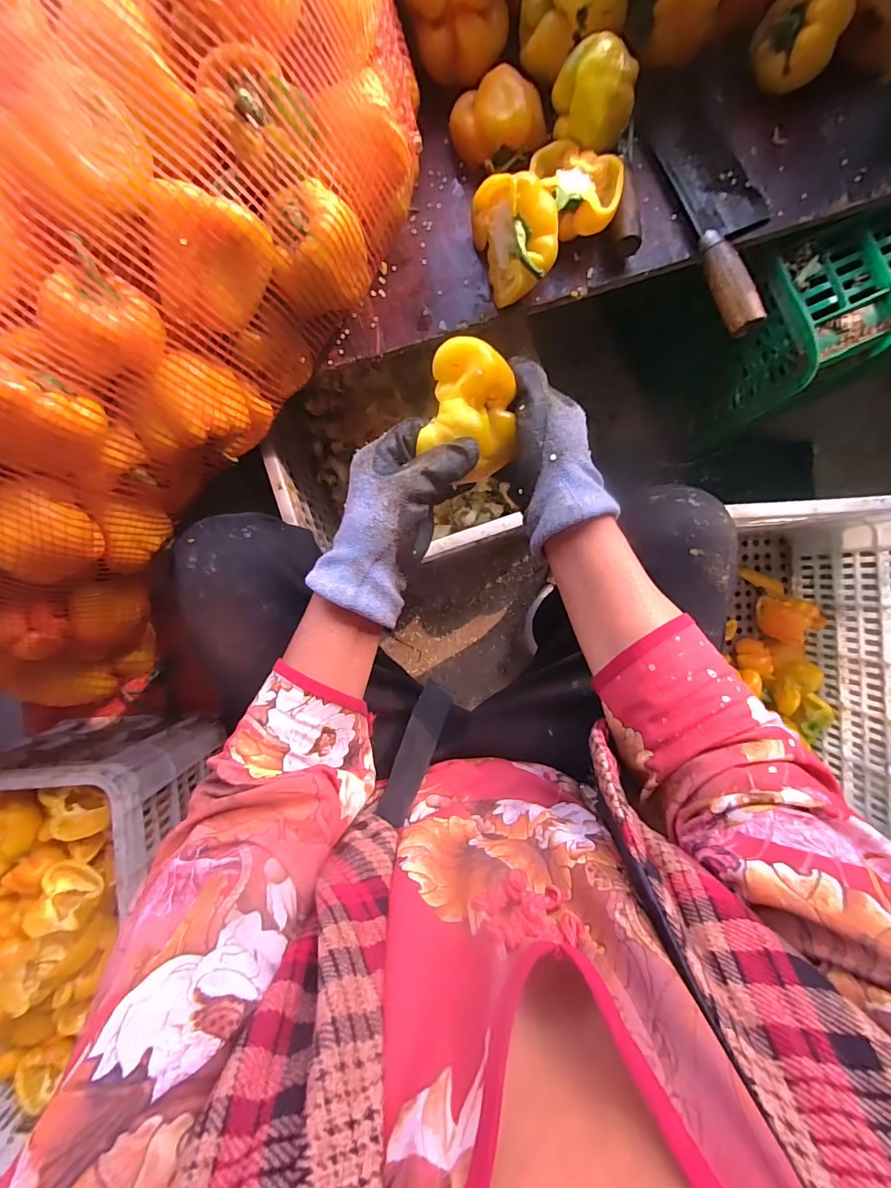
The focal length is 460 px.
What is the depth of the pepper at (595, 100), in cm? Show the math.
Edge pixels: (598, 32), (597, 153)
Physical size ≈ 11.1 cm
Size in pixels = √((598 − 597)² + (153 − 32)²) = 121 px
Depth = focal length × physical size / size in pixels = 460 × 11.1 / 121 = 42.2 cm
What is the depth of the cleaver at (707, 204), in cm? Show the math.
Edge pixels: (665, 95), (763, 321)
Physical size ≈ 23.5 cm
Size in pixels = √((763 − 665)² + (321 − 95)²) = 246 px
Depth = focal length × physical size / size in pixels = 460 × 23.5 / 246 = 43.9 cm
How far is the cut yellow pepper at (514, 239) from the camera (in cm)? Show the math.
Edge pixels: (505, 172), (505, 309)
Physical size ≈ 12.9 cm
Size in pixels = 309 − 172 = 137 px
Depth = focal length × physical size / size in pixels = 460 × 12.9 / 137 = 43.3 cm
